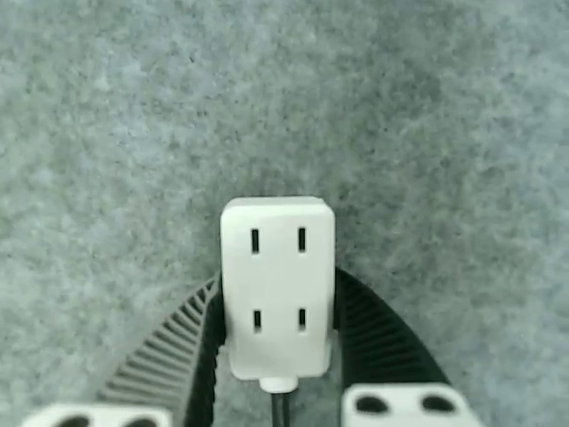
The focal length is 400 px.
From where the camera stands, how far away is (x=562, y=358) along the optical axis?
4.79 inches

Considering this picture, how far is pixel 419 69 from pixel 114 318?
0.338 ft

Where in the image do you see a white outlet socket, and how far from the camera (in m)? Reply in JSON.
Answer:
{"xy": [276, 284], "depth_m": 0.097}

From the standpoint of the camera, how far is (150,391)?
7.6cm

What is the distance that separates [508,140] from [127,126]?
0.327 feet

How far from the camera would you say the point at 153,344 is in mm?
88

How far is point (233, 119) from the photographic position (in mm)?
103

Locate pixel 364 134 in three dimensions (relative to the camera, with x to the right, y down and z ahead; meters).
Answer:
(0.023, -0.020, 0.106)

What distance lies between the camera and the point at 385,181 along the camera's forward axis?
0.105 m

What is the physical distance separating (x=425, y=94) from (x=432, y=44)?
0.49 inches

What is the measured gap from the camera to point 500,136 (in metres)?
0.108

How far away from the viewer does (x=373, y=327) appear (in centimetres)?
9.3

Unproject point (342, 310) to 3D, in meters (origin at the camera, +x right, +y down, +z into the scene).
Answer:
(0.016, 0.024, 0.098)

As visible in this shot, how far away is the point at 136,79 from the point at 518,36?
99mm

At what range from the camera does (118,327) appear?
0.109m
